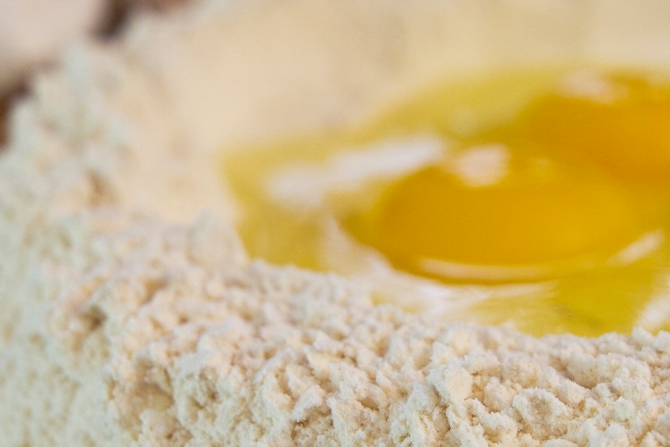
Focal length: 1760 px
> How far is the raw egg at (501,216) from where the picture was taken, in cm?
Roughly 24.0 cm.
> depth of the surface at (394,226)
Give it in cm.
Roughly 24.4 cm.
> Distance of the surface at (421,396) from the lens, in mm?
Roughly 194 mm.
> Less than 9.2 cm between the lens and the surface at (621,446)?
No.
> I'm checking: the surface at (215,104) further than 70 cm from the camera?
No.
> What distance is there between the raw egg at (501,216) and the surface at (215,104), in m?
Roughly 0.065 m.
